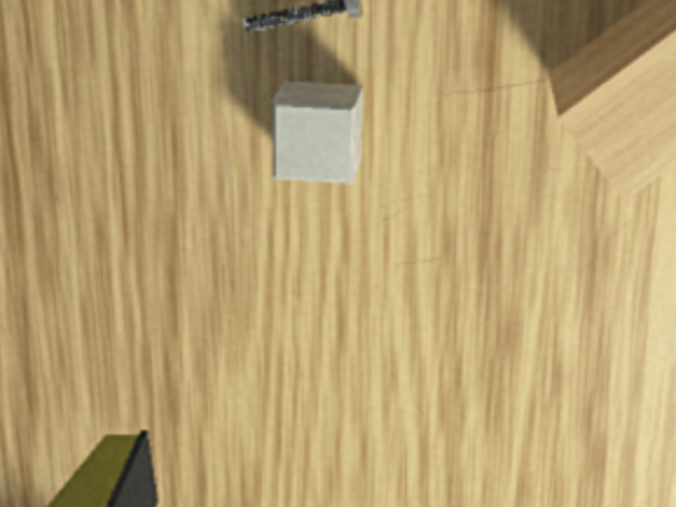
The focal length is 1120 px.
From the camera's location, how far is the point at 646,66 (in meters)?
0.347

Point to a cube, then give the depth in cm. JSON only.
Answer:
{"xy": [316, 132], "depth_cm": 39.7}

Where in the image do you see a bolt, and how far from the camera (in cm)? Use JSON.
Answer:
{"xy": [307, 12], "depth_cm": 40.2}

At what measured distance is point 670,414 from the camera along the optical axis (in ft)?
1.509

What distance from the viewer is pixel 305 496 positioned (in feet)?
1.626

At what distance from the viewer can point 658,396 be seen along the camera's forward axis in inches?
18.00

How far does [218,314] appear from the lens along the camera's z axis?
0.464 metres
